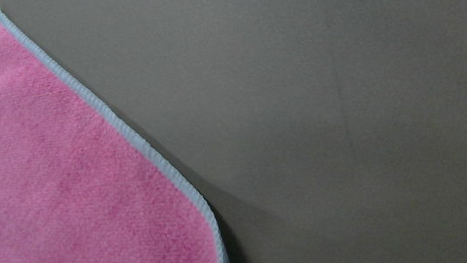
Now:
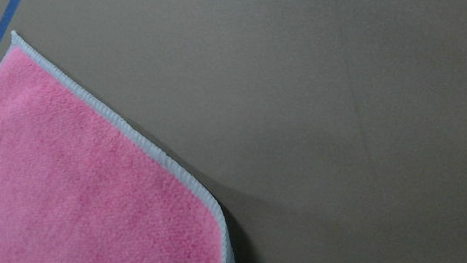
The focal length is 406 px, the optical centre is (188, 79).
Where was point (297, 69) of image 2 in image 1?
[282, 51]
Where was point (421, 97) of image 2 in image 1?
[406, 81]
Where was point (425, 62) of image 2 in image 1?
[410, 46]
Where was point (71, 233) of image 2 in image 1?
[49, 215]
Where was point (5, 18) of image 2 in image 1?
out of view
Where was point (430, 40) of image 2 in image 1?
[416, 23]
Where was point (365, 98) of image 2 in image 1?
[349, 82]
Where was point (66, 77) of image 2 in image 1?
[47, 57]
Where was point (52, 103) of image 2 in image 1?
[32, 83]
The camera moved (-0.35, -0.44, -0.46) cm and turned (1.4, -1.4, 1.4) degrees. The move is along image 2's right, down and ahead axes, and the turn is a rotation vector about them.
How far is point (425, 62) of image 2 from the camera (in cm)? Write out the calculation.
Same point in image 1: (410, 46)
Lens distortion: small
Without the rotation = (410, 46) rotated by (-1.4, 1.4, -1.4) degrees = (422, 50)
Parallax in y = 50 − 62 = -12 px
Pixels from centre = 50 − 79 = -29 px
Depth = (focal length × move down − pixels from centre × move ahead) / parallax = (406 × (-0.44) − (-29) × (-0.46)) / (-12) = (-178.64 − 13.34) / (-12) = -191.98 / (-12) = 16.0 cm
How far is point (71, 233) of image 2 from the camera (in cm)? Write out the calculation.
Same point in image 1: (49, 215)
Lens distortion: small
Without the rotation = (49, 215) rotated by (-1.4, 1.4, -1.4) degrees = (62, 228)
Parallax in x = 62 − 71 = -9 px, too small to triangulate
Estimated depth ≈ 23.1 cm
